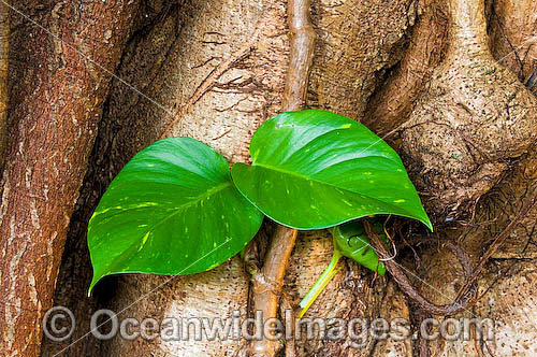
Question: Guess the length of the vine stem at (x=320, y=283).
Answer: 2 inches.

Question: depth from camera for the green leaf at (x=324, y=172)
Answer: 18 inches.

